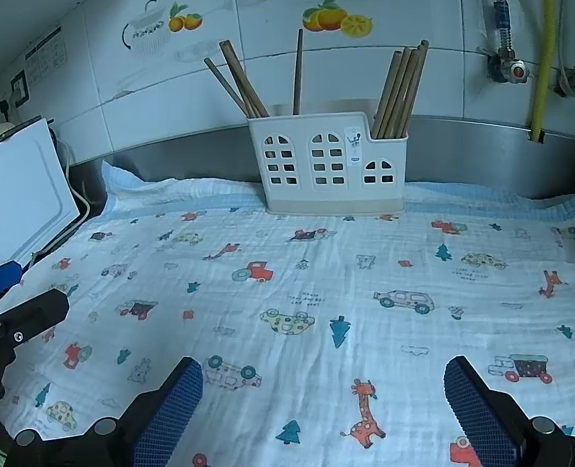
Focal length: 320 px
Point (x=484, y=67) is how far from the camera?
Approximately 14.1 inches.
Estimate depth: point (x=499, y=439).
2.1 inches or so.
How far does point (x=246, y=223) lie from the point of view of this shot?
17.4 inches or so.
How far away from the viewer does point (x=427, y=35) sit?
The camera is 14.3 inches from point (x=427, y=35).
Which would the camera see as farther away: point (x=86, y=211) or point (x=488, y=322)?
It's point (x=86, y=211).
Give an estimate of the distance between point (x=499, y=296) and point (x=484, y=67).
Best guess: 13.3 inches.
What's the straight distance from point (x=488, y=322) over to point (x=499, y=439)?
About 8.5 inches apart.
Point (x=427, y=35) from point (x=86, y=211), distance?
Around 29.4 inches.
